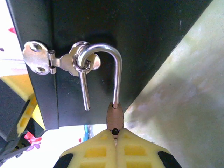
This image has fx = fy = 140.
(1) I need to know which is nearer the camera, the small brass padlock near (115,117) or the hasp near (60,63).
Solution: the hasp
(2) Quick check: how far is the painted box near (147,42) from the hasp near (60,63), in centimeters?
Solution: about 5.1 centimeters
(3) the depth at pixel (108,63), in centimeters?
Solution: about 8.7 centimeters
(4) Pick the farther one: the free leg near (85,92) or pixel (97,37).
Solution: the free leg near (85,92)
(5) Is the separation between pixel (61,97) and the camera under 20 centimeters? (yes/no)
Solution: yes
